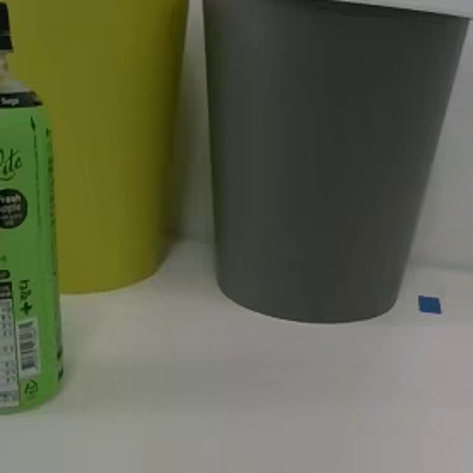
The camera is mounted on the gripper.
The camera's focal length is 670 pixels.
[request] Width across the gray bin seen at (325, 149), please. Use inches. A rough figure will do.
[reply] 6 inches
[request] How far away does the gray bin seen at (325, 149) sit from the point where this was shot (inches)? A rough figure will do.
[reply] 18 inches
